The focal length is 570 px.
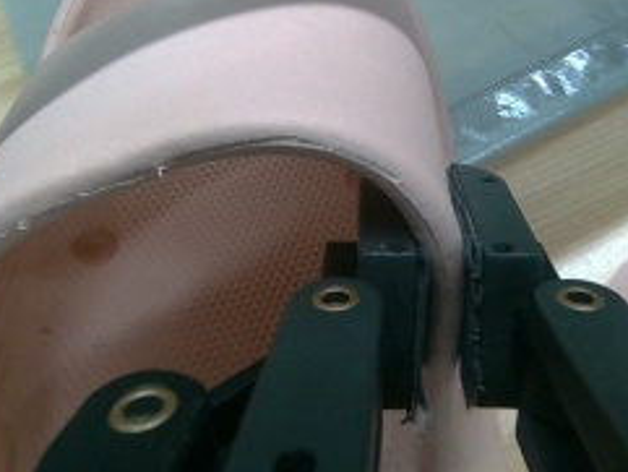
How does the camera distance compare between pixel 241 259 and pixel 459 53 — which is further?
pixel 459 53

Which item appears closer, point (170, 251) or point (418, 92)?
point (418, 92)

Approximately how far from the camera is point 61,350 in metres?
0.122

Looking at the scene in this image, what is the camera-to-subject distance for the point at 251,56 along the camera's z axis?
0.297 ft

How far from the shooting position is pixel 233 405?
0.071m

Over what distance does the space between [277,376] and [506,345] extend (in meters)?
0.035

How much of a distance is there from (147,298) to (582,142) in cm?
16.0

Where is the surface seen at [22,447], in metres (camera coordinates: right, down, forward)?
(-0.053, 0.039, 0.113)

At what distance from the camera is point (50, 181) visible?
81 mm

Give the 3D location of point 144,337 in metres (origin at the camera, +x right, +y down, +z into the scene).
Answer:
(-0.037, 0.023, 0.133)

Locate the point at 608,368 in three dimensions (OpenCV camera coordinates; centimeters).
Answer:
(3.2, 1.4, 5.8)

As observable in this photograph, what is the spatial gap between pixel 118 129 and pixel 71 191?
0.035ft

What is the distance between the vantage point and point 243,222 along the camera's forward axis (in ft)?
0.450

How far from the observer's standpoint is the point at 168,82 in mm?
88

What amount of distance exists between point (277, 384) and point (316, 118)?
0.122 feet

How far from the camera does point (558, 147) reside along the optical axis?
0.657 ft

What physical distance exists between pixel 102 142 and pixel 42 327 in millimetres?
52

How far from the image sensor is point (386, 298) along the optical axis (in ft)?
0.265

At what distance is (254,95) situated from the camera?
0.083m

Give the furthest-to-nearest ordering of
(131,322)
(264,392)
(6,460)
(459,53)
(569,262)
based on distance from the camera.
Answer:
1. (459,53)
2. (569,262)
3. (131,322)
4. (6,460)
5. (264,392)

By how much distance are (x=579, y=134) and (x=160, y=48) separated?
0.164 meters

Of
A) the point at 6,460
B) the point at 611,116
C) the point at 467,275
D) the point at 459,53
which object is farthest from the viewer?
the point at 459,53

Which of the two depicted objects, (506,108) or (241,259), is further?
(506,108)
